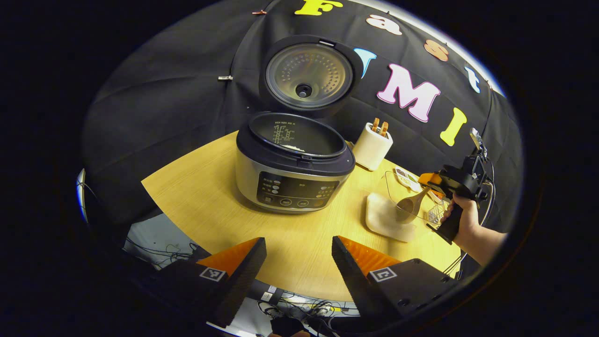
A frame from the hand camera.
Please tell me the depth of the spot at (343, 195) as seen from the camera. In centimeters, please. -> roughly 39.4cm
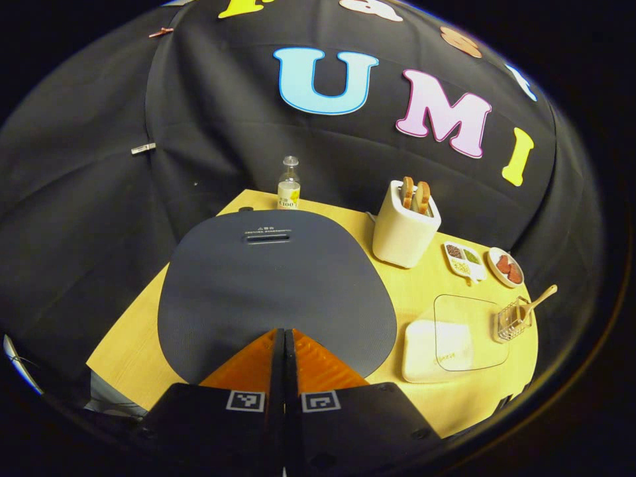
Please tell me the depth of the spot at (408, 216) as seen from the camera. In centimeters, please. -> roughly 41.3cm
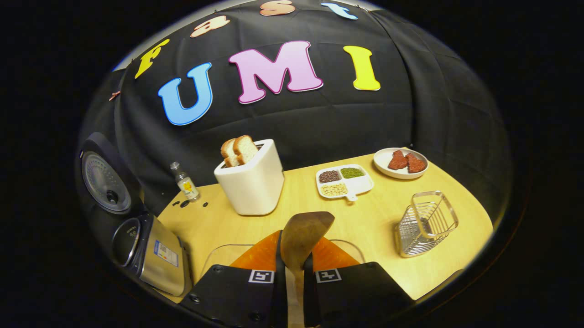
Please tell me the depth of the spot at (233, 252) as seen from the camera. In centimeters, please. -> roughly 27.4cm
